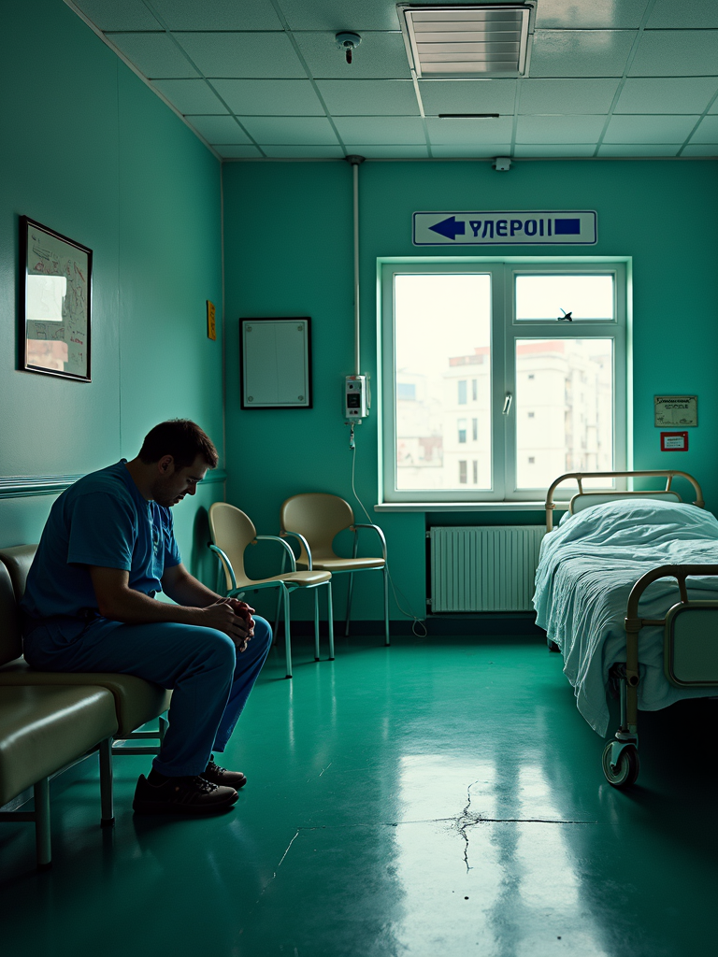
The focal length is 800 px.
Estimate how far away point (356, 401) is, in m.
5.023
